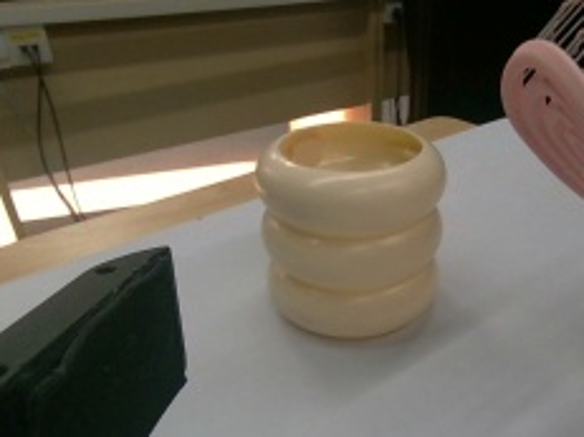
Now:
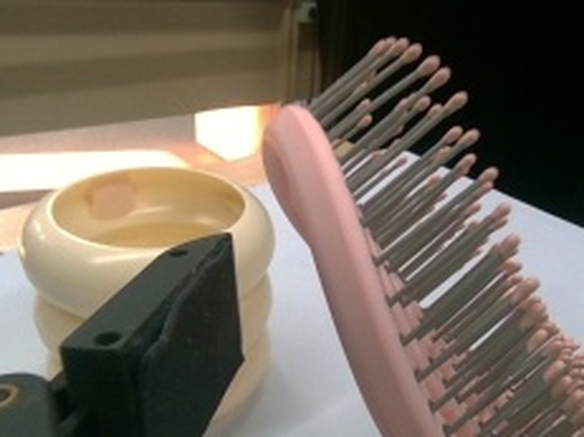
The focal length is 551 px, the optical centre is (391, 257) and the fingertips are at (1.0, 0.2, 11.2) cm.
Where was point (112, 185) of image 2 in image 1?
[307, 140]
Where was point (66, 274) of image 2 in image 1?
[295, 195]
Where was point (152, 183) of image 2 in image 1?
[337, 138]
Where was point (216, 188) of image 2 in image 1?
[392, 138]
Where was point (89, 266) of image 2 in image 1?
[316, 187]
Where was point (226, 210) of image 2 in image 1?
[396, 156]
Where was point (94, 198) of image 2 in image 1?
[294, 151]
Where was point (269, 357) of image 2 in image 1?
[436, 283]
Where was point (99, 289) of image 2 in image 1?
[322, 203]
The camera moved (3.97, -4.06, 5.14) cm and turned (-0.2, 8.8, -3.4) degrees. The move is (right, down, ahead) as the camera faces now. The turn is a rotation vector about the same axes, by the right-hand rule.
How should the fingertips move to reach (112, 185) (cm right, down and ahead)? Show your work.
Same point in image 1: (307, 140)
Lens distortion: small
Corrected for the turn = (307, 140) rotated by (0.2, -8.8, 3.4) degrees = (225, 126)
Parallax in x = 225 - 112 = 113 px
Pixels from centre = 225 - 391 = -166 px
Depth = (focal length * move right - pixels from centre * move ahead) / parallax = (551 * 3.97 - (-166) * 5.14) / 113 = (2187.47 - (-853.24)) / 113 = 3040.71 / 113 = 26.9 cm
Right of the camera ≈ -13.8 cm
Down from the camera ≈ -3.6 cm
Offset = (right, down, depth) - fingertips = (-13.8, -3.6, 26.9) - (1.0, 0.2, 11.2) = (-14.8, -3.8, 15.7) cm
Between the fingers? no
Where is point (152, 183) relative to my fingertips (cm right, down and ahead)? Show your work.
Same point in image 1: (337, 138)
Lens distortion: small
Corrected for the turn = (337, 138) rotated by (0.2, -8.8, 3.4) degrees = (257, 127)
Parallax in x = 257 - 152 = 105 px
Pixels from centre = 257 - 391 = -134 px
Depth = (focal length * move right - pixels from centre * move ahead) / parallax = (551 * 3.97 - (-134) * 5.14) / 105 = (2187.47 - (-688.76)) / 105 = 2876.23 / 105 = 27.4 cm
Right of the camera ≈ -12.0 cm
Down from the camera ≈ -3.8 cm
Offset = (right, down, depth) - fingertips = (-12.0, -3.8, 27.4) - (1.0, 0.2, 11.2) = (-13.0, -4.0, 16.2) cm
Between the fingers? no
